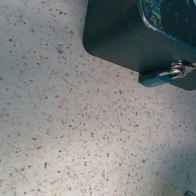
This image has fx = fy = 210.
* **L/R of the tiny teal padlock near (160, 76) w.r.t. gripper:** right
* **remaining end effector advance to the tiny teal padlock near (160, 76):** 12.4 cm
